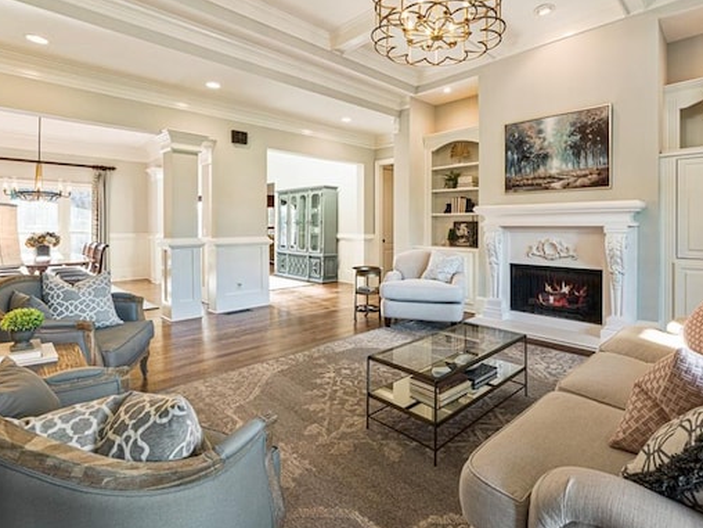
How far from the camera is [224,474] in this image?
107 cm

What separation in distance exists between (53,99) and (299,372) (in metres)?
3.83

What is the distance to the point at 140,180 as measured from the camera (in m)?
9.21

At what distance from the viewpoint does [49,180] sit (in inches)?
320

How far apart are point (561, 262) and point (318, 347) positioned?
9.02 ft

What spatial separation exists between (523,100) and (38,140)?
8.50 metres

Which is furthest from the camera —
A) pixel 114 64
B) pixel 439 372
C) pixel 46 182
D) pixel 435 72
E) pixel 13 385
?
pixel 46 182

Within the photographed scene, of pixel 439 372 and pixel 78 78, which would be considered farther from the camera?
pixel 78 78

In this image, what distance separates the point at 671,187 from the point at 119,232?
9.65m

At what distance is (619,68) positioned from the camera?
373 cm

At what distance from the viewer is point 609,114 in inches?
149

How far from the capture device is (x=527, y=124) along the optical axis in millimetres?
4379

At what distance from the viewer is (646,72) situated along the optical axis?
3.56 meters

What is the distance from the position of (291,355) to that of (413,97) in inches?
156

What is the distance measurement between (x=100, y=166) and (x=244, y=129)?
4.48 meters

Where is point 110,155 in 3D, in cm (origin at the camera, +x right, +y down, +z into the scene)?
(-499, -225, 873)

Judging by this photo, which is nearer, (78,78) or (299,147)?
(78,78)

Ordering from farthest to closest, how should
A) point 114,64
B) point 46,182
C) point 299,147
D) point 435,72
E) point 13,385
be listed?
point 46,182 → point 299,147 → point 435,72 → point 114,64 → point 13,385

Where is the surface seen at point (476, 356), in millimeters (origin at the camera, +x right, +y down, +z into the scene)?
(788, 580, 2475)

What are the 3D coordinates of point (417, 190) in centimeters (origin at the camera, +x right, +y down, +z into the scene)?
(97, -107, 582)

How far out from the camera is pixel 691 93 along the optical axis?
11.6ft

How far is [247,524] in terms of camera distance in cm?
117
